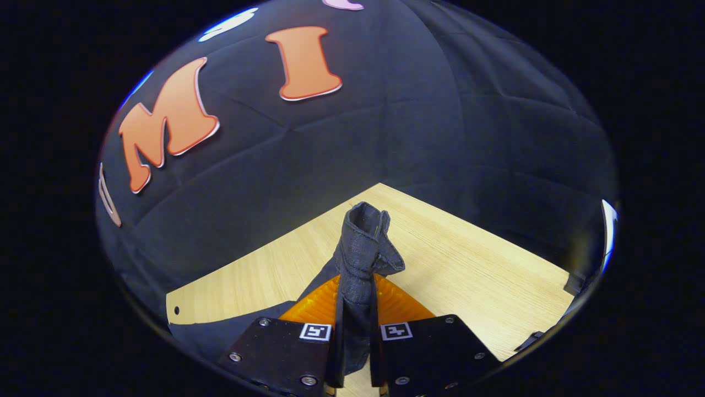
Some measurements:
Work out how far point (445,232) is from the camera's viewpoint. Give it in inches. About 12.1 inches from the camera.
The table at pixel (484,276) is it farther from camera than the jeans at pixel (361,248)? yes
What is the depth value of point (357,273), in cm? 12.6 centimeters, roughly.
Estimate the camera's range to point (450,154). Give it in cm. Roughly 54.5 centimeters.
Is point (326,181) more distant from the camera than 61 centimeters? no
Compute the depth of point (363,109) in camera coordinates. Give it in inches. Roughly 16.3 inches.
